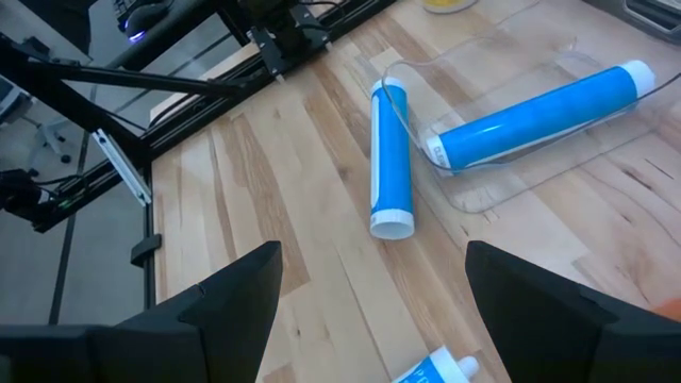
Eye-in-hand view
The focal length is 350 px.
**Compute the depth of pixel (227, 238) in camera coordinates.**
500 mm

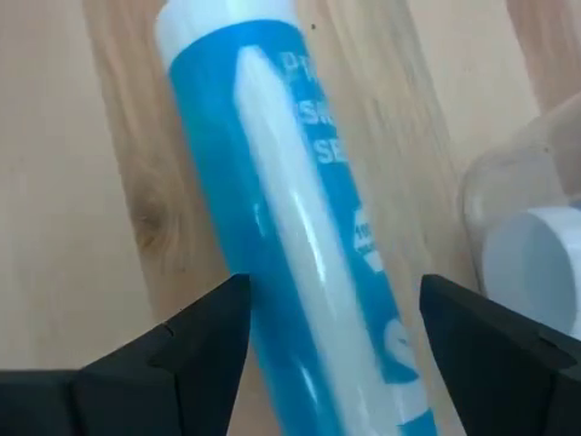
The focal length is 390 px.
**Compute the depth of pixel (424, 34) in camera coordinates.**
145 mm

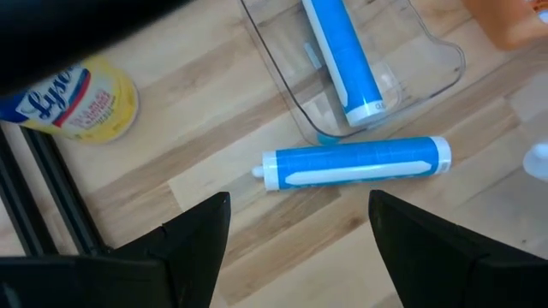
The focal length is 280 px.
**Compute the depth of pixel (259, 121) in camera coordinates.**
373 mm

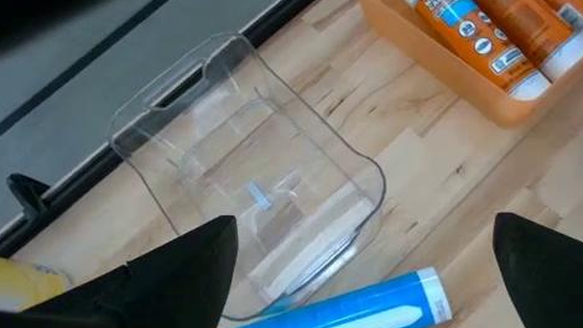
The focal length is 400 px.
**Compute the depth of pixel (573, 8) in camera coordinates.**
384 mm

